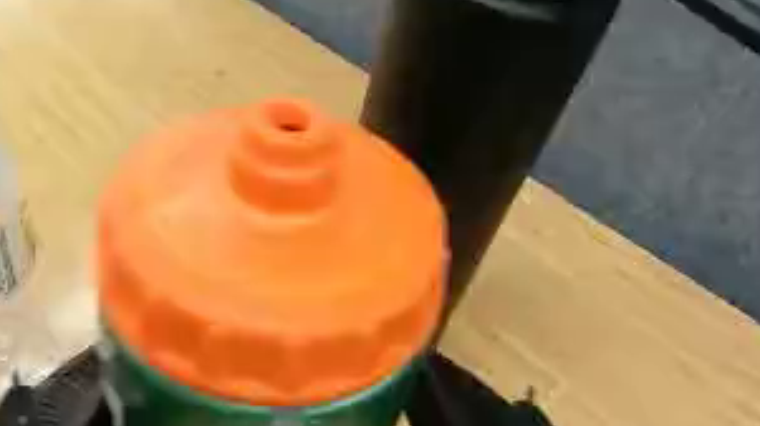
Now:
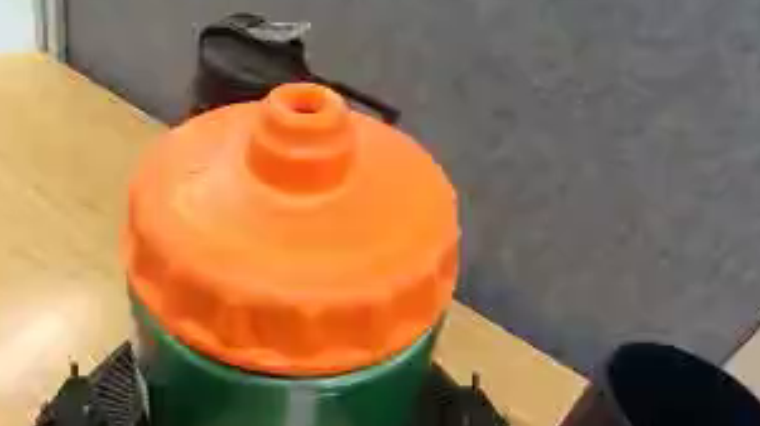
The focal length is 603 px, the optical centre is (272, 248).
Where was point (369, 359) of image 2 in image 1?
moved
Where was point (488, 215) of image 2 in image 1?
out of view
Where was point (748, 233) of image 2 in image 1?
out of view
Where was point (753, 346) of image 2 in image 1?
out of view
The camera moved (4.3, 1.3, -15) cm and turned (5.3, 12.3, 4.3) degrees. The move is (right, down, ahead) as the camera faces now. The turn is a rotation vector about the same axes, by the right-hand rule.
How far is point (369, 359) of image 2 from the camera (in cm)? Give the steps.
In image 1: it moved, so can't triangulate
Depth by eye ≈ 9.3 cm
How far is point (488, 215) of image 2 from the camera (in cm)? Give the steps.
In image 1: out of view, so can't triangulate
Depth by eye ≈ 55.4 cm
